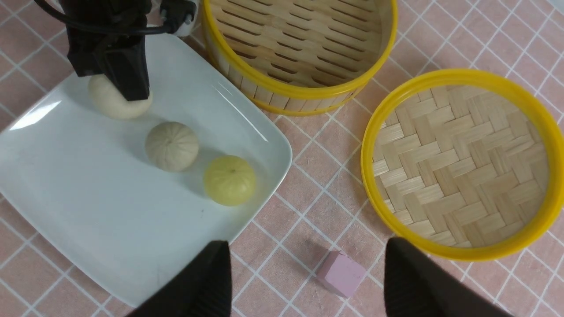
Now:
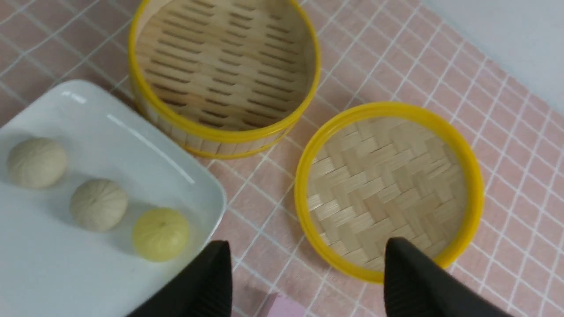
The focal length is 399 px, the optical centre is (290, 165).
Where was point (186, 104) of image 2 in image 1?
[256, 56]
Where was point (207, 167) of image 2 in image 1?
[274, 122]
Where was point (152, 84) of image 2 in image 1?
[223, 34]
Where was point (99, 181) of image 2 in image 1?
[174, 125]
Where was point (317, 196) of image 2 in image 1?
[383, 162]
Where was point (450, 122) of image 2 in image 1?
[534, 97]
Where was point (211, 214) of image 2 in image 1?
[277, 168]
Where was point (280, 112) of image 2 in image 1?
[350, 71]
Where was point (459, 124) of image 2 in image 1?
[542, 100]
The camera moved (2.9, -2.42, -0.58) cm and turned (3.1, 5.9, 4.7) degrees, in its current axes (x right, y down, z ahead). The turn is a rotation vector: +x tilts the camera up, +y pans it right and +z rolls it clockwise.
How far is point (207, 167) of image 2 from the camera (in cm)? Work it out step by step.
Match in image 1: (274, 122)
Lens distortion: small
Without the rotation = (274, 122) rotated by (-3.1, -5.9, -4.7) degrees = (230, 147)
Shift in x = 230 − 207 = 23 px
Pixels from centre = 230 − 290 = -60 px
Depth = (focal length × move right − pixels from centre × move ahead) ÷ shift = (399 × 2.9 − (-60) × (-0.58)) ÷ 23 = (1157.1 − 34.8) ÷ 23 = 1122.3 ÷ 23 = 48.8 cm
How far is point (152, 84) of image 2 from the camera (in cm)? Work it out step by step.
Match in image 1: (223, 34)
Lens distortion: small
Without the rotation = (223, 34) rotated by (-3.1, -5.9, -4.7) degrees = (171, 62)
Shift in y = 62 − 84 = -22 px
Pixels from centre = 62 − 165 = -103 px
Depth = (focal length × move down − pixels from centre × move ahead) ÷ shift = (399 × (-2.42) − (-103) × (-0.58)) ÷ (-22) = (-965.58 − 59.74) ÷ (-22) = -1025.32 ÷ (-22) = 46.6 cm
